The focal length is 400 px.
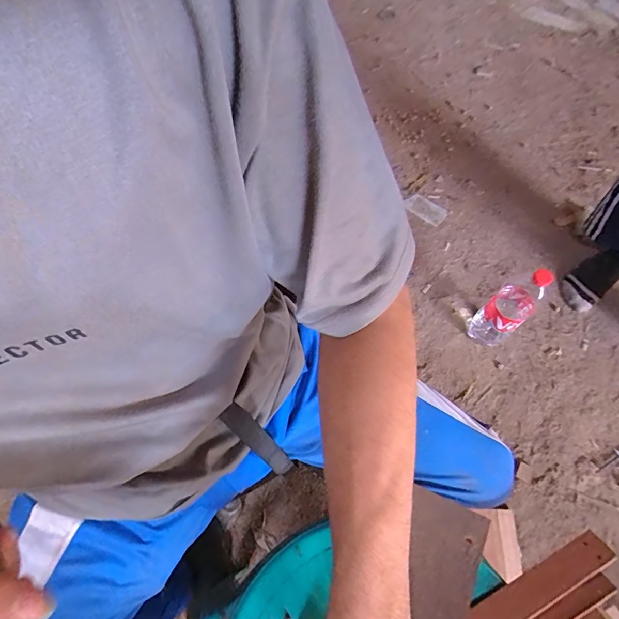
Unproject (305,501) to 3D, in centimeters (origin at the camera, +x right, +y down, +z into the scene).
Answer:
(-1.0, 43.8, 92.0)

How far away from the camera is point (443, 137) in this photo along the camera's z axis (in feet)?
5.554

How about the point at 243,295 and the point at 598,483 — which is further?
the point at 598,483

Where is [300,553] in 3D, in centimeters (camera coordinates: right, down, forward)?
(-1.1, 30.1, 49.8)

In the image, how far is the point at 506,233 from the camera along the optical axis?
1269 millimetres

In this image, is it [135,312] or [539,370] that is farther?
[539,370]

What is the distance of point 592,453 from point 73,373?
1119mm

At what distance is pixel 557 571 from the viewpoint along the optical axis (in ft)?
1.549

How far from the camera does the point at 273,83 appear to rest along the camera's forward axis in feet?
0.584

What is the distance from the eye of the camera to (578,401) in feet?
3.381

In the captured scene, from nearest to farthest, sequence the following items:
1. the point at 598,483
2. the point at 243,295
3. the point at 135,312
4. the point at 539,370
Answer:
the point at 135,312 < the point at 243,295 < the point at 598,483 < the point at 539,370

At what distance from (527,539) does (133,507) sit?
84.7cm

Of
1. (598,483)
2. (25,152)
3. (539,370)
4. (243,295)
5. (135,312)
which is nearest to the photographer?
(25,152)

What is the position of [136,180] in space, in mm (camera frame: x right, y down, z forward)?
(-74, -55, 173)

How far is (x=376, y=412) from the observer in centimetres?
25.5

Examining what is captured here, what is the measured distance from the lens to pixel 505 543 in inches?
34.07

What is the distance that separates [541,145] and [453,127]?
0.428 m

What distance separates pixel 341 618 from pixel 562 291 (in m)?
1.192

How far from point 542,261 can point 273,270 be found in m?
1.179

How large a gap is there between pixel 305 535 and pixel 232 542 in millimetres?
474

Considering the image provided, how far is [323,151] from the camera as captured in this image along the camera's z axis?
0.204 metres

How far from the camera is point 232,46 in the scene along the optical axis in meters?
0.164
